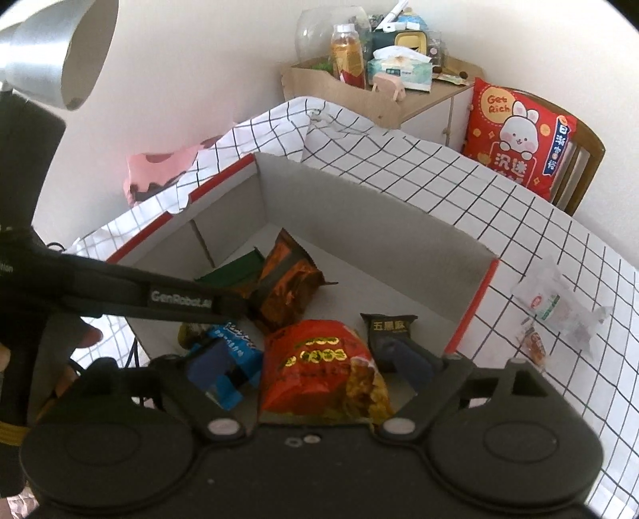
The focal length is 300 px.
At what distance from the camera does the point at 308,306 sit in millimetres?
305

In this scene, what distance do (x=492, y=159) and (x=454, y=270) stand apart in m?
0.763

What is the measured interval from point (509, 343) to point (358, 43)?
61.0cm

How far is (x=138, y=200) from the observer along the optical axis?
0.438m

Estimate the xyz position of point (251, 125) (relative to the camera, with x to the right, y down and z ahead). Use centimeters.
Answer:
(-12.1, -28.3, 51.6)

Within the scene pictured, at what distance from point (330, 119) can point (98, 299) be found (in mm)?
555

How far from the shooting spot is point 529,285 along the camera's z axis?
27.3 cm

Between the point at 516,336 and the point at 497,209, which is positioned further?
the point at 497,209

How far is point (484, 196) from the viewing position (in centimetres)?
38.2

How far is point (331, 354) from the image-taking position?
0.173 meters

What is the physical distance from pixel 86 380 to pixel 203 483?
0.179 feet

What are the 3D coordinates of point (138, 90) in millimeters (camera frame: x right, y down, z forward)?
(-347, -361, 431)

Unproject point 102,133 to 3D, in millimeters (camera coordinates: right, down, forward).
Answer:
(-417, -274, 427)

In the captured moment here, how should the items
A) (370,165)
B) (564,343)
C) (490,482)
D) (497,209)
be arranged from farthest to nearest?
(370,165)
(497,209)
(564,343)
(490,482)

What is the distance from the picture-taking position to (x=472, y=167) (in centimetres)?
42.5

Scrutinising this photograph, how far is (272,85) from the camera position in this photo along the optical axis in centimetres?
63.3

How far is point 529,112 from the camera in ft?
1.973

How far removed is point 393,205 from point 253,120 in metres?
0.408

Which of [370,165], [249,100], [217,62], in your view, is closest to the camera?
[370,165]

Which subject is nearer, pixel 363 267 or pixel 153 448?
pixel 153 448

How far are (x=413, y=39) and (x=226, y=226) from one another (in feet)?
2.598

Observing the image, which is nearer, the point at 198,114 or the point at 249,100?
the point at 198,114

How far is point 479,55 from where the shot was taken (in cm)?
67.5
